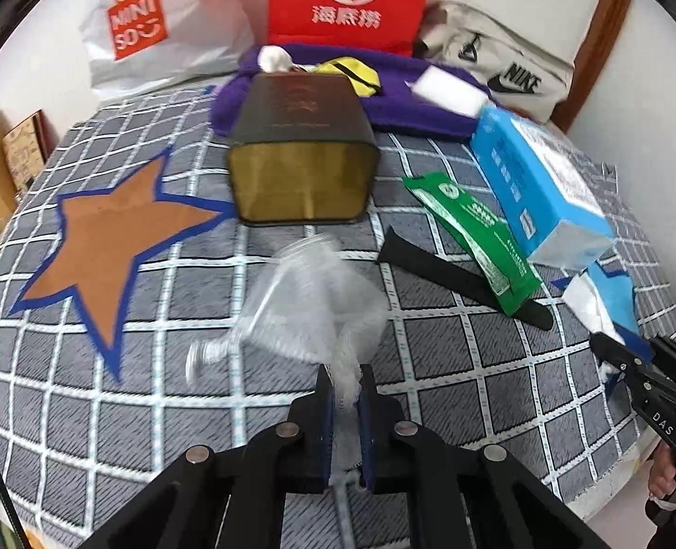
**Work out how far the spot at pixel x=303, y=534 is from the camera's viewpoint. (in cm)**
It's roughly 8.6 cm from the lens.

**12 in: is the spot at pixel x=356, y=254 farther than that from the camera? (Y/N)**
N

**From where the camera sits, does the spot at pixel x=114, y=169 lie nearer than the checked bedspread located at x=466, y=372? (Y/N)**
N

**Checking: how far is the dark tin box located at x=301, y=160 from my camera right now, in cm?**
13.9 cm or so.

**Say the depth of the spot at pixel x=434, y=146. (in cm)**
I'd say 25.5 cm.

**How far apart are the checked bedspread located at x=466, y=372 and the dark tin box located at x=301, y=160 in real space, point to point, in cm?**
Estimated: 14.2 cm.

